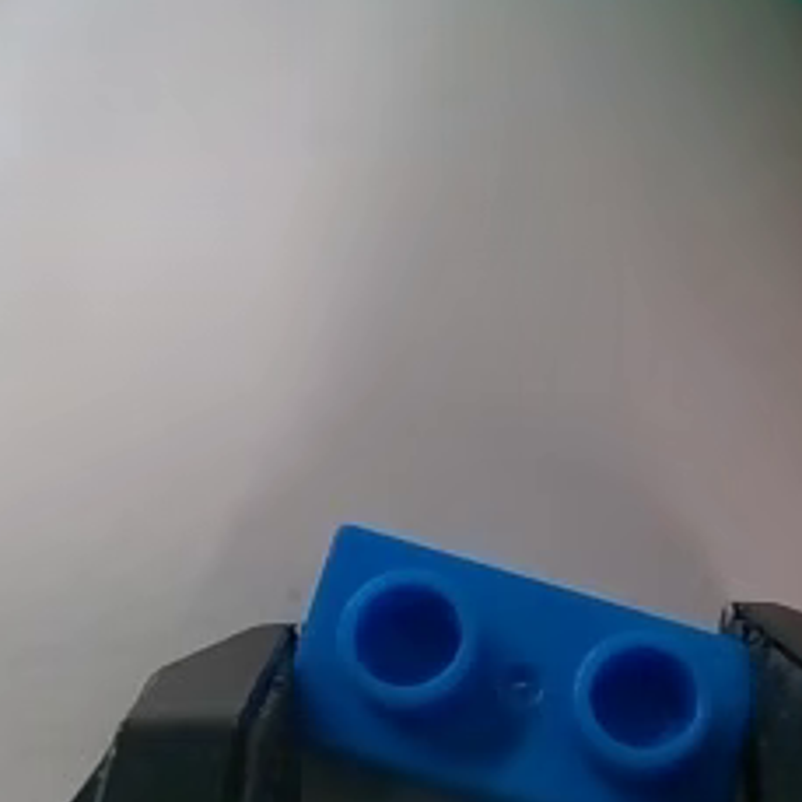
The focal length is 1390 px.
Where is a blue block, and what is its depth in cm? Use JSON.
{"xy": [590, 716], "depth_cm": 9.2}
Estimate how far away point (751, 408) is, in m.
0.117
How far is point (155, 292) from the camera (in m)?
0.120
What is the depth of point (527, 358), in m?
0.120
